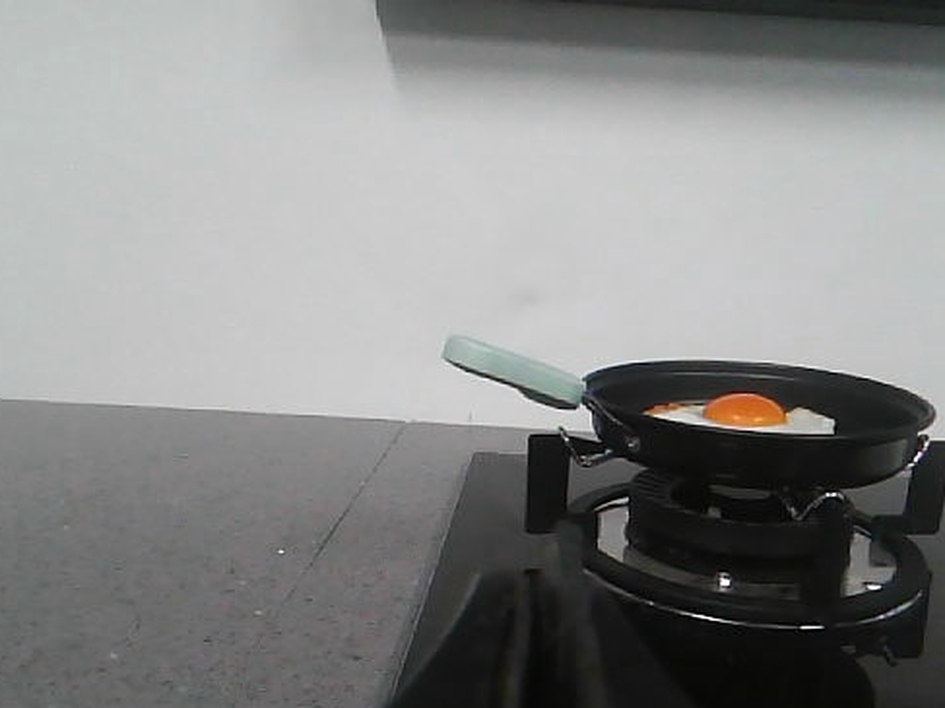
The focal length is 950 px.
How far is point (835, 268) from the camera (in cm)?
72.0
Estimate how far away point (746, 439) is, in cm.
37.6
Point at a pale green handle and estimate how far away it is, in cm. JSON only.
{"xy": [511, 367], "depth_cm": 37.9}
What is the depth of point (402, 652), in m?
0.368
